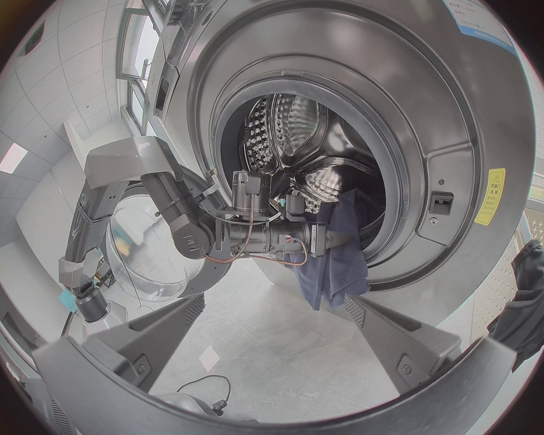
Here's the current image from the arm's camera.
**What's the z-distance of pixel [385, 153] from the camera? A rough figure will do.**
10cm

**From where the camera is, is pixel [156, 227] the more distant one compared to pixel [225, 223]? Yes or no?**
yes

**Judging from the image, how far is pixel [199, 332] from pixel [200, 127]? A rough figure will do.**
81cm

